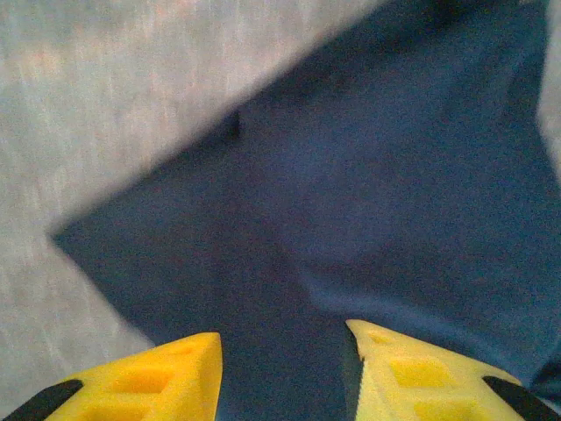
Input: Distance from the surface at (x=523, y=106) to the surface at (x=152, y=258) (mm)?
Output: 222 mm.
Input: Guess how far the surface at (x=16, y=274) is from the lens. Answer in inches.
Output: 6.6 in.
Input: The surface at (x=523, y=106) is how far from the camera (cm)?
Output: 19.4 cm.
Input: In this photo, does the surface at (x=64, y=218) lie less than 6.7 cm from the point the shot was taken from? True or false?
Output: False.
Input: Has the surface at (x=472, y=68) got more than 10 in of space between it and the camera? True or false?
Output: False.
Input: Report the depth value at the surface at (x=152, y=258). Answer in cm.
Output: 17.7 cm.
